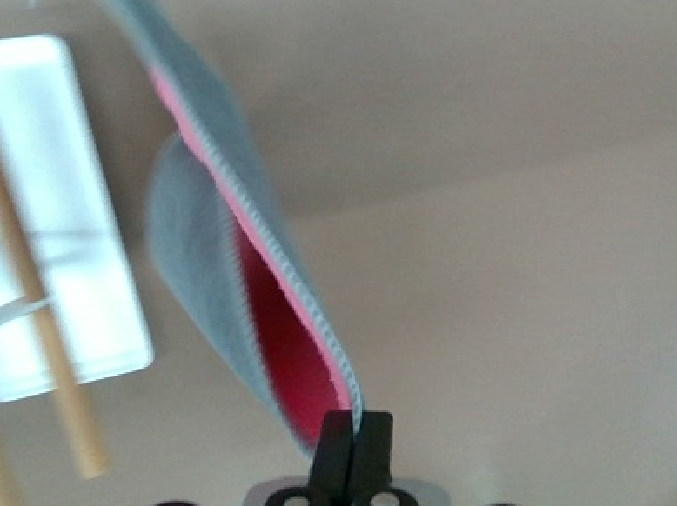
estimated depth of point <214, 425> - 21.8 in
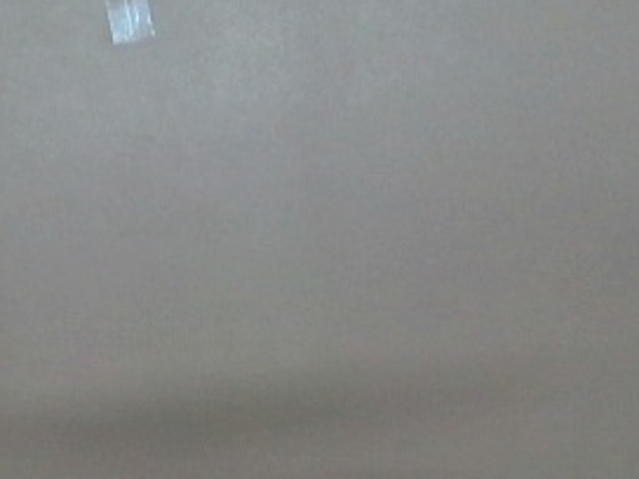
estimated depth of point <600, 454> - 22.2 in
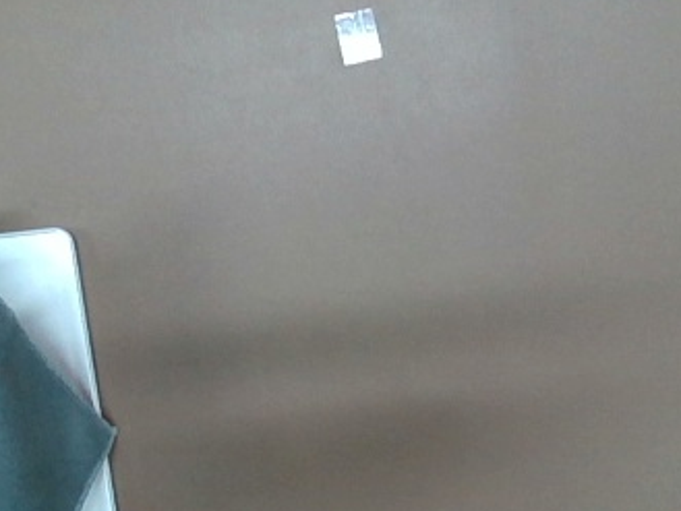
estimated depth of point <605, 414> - 20.9 in
